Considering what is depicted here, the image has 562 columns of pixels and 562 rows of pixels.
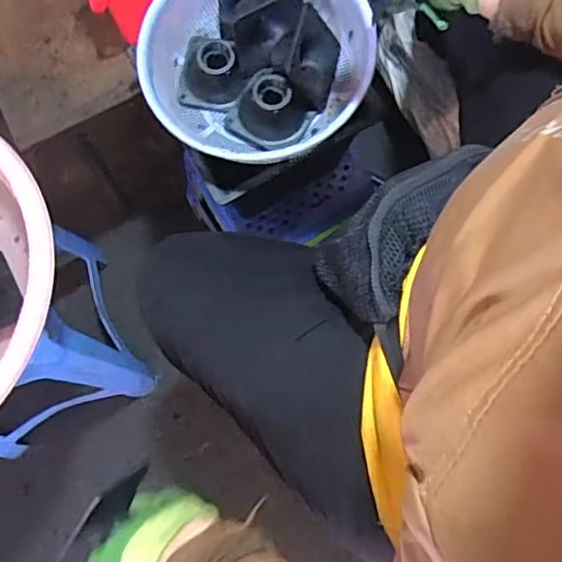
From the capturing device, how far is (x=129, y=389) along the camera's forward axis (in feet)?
3.567

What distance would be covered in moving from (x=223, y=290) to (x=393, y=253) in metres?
0.171

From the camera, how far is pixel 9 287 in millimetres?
717

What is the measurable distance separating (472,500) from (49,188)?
126.3 cm

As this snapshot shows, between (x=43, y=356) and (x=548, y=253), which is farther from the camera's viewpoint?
(x=43, y=356)

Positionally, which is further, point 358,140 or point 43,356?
point 358,140

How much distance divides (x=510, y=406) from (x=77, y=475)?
1097 millimetres

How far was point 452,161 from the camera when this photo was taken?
1.486 ft

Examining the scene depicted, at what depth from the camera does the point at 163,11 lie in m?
0.665

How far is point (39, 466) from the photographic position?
3.577 ft

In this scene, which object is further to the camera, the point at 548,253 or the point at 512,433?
the point at 548,253

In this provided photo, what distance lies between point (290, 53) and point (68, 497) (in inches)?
34.65

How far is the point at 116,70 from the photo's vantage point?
822 millimetres

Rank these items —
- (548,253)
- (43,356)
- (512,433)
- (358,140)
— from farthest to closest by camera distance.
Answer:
1. (358,140)
2. (43,356)
3. (548,253)
4. (512,433)

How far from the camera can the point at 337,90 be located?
72.9cm

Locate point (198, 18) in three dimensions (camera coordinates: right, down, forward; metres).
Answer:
(-0.102, -0.325, 0.721)

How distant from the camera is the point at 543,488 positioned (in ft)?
0.444

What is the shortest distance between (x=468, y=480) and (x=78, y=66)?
2.737 feet

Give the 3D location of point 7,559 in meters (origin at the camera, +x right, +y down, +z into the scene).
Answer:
(-0.494, 0.501, 1.090)

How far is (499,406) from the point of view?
0.162 meters

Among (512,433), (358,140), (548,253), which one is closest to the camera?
(512,433)

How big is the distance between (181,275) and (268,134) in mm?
240

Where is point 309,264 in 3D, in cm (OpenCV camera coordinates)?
(2.6, -1.6, 54.0)
